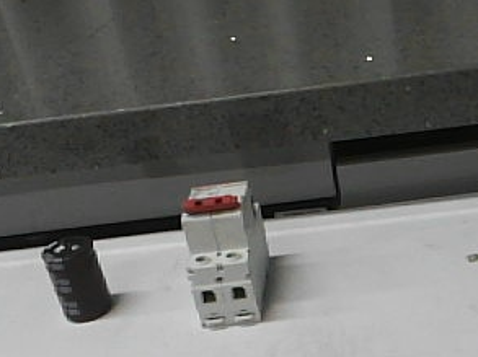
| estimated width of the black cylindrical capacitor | 0.028 metres |
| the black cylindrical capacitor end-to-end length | 0.053 metres |
